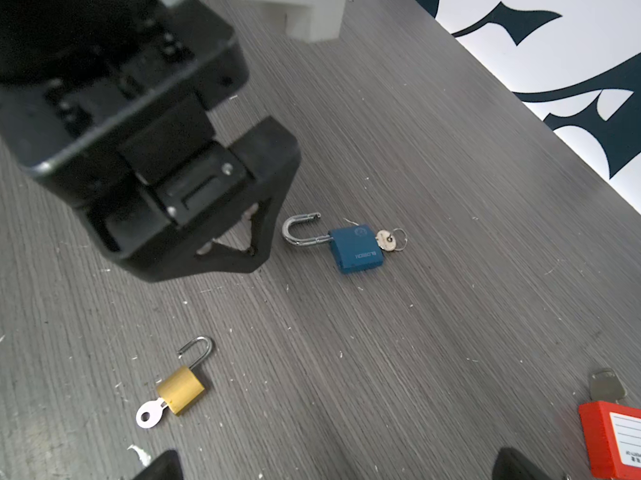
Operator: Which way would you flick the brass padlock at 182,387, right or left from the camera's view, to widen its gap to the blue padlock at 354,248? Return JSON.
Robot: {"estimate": "left"}
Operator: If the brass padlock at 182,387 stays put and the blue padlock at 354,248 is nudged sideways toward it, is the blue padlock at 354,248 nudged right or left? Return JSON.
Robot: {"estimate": "left"}
